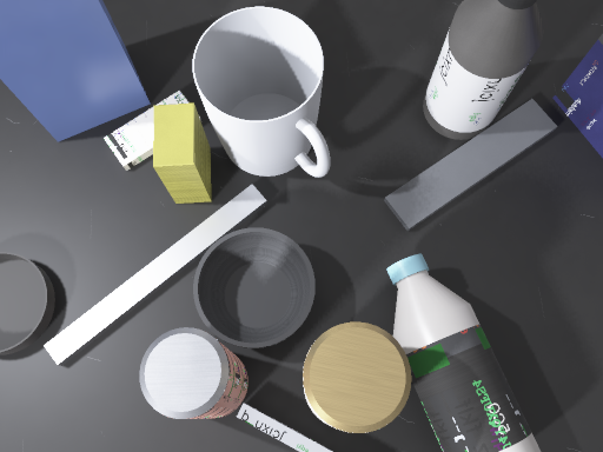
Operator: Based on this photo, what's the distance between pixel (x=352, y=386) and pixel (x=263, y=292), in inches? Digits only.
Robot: 6.2
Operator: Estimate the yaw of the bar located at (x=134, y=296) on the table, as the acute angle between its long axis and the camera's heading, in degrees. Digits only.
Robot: 52
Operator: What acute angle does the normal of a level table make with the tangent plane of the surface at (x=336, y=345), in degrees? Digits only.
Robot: 90
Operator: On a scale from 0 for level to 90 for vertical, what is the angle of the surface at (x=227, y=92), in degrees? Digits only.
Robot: 86
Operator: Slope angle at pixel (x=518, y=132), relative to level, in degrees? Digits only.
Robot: 0
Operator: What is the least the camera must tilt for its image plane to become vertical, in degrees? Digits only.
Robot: 73
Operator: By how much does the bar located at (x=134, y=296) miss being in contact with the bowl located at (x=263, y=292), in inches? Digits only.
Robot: 0.6
